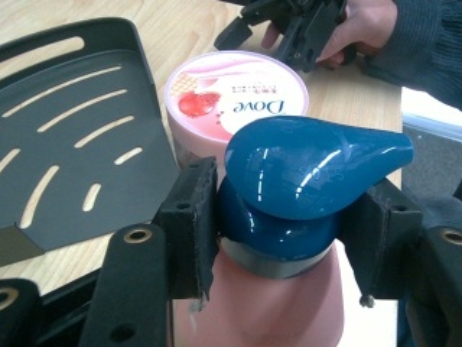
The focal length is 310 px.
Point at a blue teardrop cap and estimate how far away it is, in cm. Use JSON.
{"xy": [305, 162], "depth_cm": 7.7}
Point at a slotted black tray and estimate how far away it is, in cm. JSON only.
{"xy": [26, 162], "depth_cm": 25.0}
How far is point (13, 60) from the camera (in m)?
0.32
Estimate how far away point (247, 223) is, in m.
0.09
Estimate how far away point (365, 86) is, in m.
0.34
